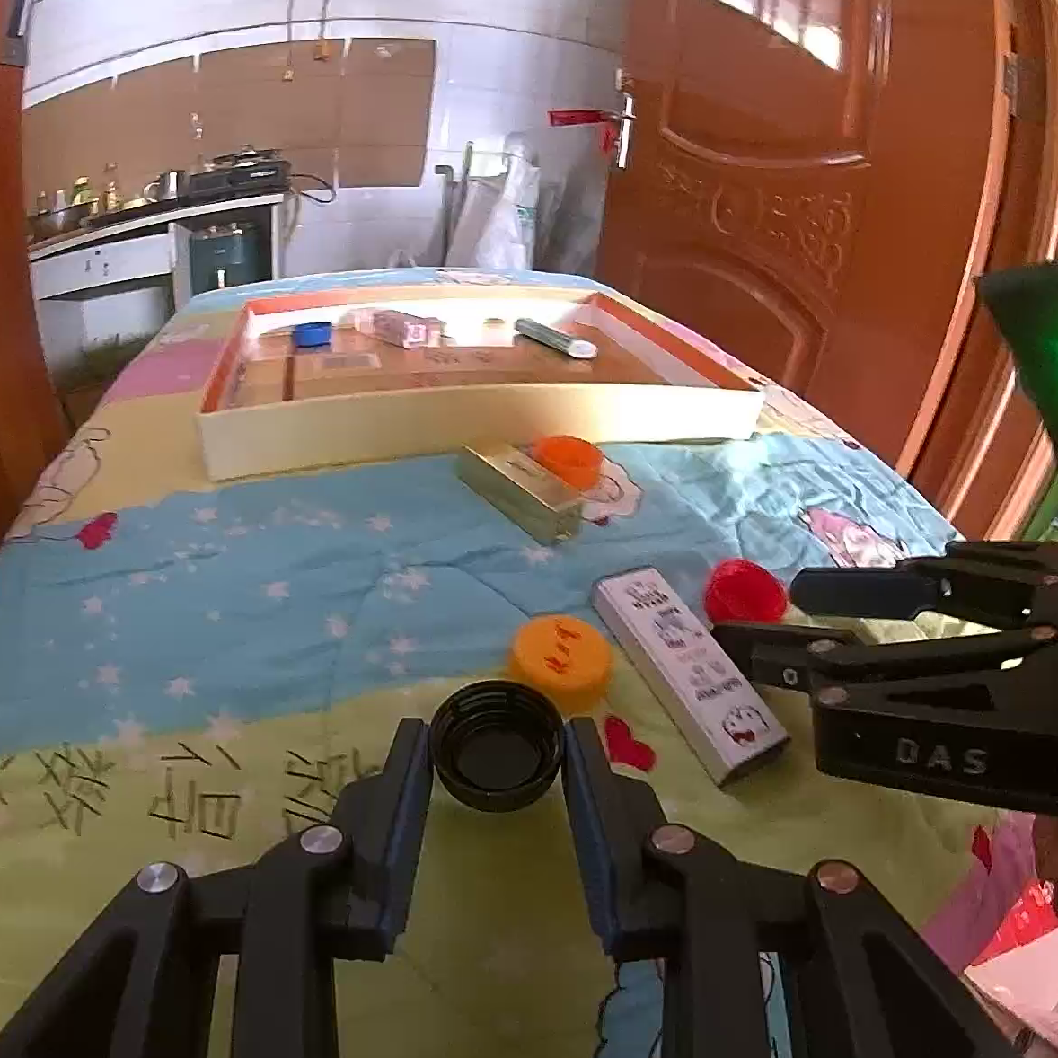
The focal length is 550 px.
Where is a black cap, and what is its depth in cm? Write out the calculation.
Position in the image: (498, 760)
Edge pixels: (497, 680), (497, 813)
Size in the image = 813 - 680 = 133 px
True size ~ 3.0 cm
Distance from the camera = focal length * true size / size in the image = 550 * 3.0 / 133 = 12.4 cm
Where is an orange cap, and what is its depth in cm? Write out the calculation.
Position in the image: (561, 663)
Edge pixels: (517, 630), (608, 690)
Size in the image = sqrt((608 - 517)**2 + (690 - 630)**2) = 109 px
True size ~ 3.1 cm
Distance from the camera = focal length * true size / size in the image = 550 * 3.1 / 109 = 15.6 cm
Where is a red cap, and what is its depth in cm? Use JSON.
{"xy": [745, 591], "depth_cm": 18.2}
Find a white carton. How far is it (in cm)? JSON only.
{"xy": [687, 672], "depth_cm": 15.3}
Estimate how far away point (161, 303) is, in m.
1.457
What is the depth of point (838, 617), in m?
0.192
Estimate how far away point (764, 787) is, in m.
0.136
